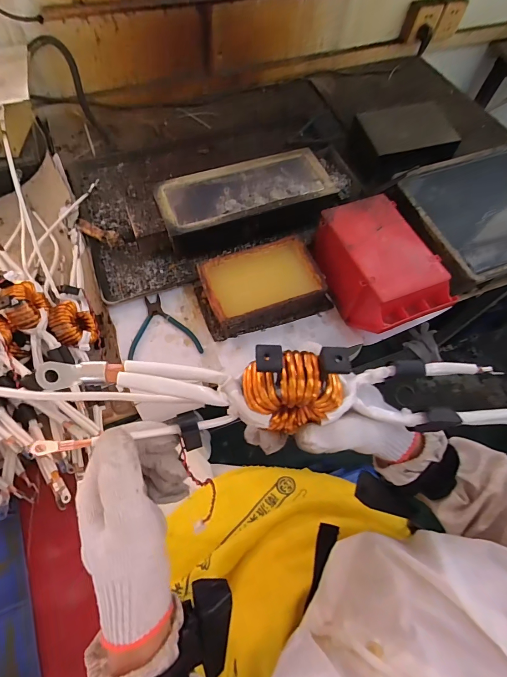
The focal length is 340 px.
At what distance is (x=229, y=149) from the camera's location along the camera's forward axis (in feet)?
2.713

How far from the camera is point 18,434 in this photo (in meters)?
0.455

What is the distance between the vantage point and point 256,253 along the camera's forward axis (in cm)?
61.2

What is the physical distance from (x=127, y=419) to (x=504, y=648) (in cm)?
53.7

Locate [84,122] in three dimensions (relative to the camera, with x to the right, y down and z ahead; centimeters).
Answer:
(-42.6, -54.5, 85.8)

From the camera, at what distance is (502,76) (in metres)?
1.209

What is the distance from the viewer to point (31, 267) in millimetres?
621

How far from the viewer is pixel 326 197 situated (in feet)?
2.244

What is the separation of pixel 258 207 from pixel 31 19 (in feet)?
2.110

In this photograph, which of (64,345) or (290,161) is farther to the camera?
(290,161)

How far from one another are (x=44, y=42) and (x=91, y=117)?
0.504ft

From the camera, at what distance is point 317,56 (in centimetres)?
100.2

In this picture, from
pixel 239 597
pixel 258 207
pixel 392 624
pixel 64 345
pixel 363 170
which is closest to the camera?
pixel 392 624

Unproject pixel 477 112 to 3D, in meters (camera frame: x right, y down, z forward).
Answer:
(0.620, -0.625, 0.942)

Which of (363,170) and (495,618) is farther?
(363,170)

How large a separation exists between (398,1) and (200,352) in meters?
1.160

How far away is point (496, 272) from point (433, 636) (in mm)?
636

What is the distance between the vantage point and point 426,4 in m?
0.983

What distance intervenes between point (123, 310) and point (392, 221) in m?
0.509

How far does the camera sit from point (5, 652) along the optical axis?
1.399 ft

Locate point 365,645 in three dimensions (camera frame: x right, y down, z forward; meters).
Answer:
(0.071, 0.194, 0.214)

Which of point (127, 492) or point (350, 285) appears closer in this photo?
point (127, 492)

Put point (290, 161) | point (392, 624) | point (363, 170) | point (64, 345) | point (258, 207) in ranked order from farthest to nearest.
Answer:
point (363, 170)
point (290, 161)
point (258, 207)
point (64, 345)
point (392, 624)
